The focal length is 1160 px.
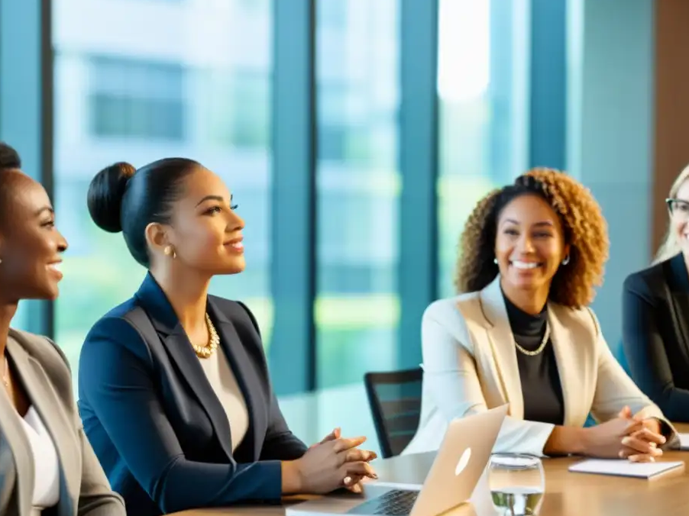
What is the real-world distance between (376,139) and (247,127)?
3.05 feet

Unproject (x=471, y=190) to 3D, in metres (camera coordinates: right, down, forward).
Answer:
(0.70, -0.37, 6.37)

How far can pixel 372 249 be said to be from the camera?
5.71m

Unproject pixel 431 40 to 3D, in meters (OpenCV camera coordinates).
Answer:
(0.44, -1.10, 5.82)

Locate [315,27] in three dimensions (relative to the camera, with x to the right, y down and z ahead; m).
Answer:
(-0.13, -1.00, 5.04)

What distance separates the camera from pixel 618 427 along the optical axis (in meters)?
2.82

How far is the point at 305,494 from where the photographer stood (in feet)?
7.58

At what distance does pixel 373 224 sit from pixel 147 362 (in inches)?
132

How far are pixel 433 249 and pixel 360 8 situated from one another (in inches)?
50.6

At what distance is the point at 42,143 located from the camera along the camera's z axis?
12.1ft

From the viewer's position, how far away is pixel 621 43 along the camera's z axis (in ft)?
21.2

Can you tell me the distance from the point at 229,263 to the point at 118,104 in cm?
196

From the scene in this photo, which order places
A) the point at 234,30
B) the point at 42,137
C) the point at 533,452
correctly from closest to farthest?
the point at 533,452 < the point at 42,137 < the point at 234,30

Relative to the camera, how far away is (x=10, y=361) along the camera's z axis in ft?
6.99

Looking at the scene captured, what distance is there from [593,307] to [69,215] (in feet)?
11.2

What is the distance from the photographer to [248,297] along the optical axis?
5.06m

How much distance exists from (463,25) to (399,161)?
3.00 feet

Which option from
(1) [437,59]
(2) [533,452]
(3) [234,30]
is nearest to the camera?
(2) [533,452]

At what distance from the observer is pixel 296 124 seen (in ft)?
16.6

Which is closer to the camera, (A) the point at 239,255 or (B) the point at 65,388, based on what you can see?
(B) the point at 65,388

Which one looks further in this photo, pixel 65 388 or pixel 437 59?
pixel 437 59

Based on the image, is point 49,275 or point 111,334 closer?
point 49,275

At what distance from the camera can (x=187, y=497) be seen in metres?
2.28
